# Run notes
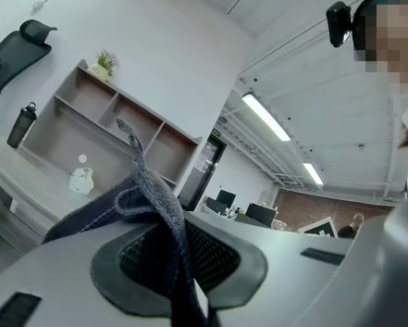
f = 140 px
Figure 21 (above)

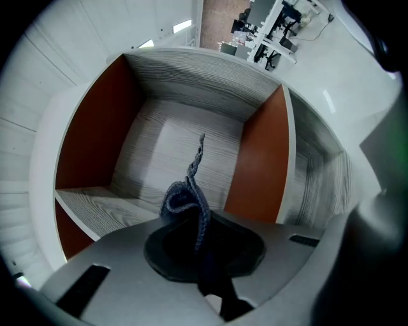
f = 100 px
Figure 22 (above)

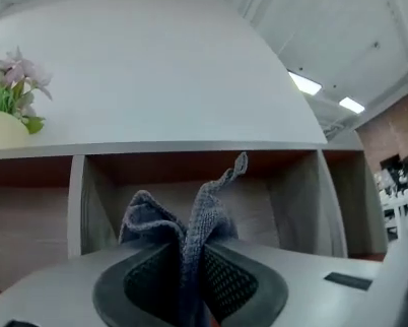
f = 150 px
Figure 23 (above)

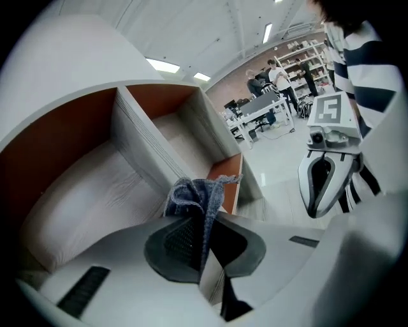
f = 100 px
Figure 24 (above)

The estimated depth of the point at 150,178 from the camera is 7in.
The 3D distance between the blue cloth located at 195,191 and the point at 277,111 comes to 165in.
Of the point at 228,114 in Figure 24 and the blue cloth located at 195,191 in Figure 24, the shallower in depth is the blue cloth located at 195,191 in Figure 24.
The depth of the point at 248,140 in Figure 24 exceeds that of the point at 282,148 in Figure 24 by 32in.
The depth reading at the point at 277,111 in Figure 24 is 105in.
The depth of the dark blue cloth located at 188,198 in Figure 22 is 4in.
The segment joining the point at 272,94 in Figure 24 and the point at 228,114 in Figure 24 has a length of 46in.
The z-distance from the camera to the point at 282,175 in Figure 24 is 49in.
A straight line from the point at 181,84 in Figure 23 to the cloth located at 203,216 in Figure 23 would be 13in long.
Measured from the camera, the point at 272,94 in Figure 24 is 55in away.
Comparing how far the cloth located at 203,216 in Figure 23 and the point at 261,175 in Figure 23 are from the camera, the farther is the point at 261,175 in Figure 23.
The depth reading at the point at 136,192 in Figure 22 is 7in.
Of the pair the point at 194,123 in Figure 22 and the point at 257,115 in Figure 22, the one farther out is the point at 194,123 in Figure 22.
